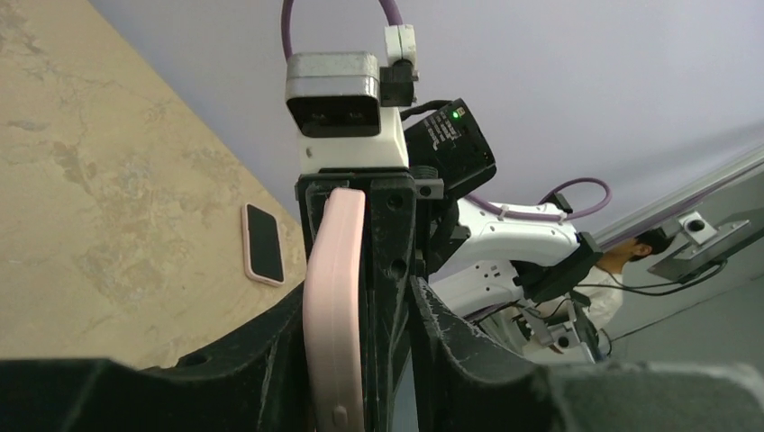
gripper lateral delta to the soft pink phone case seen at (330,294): Left: 0.006 metres.
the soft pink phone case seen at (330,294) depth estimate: 0.093 metres.
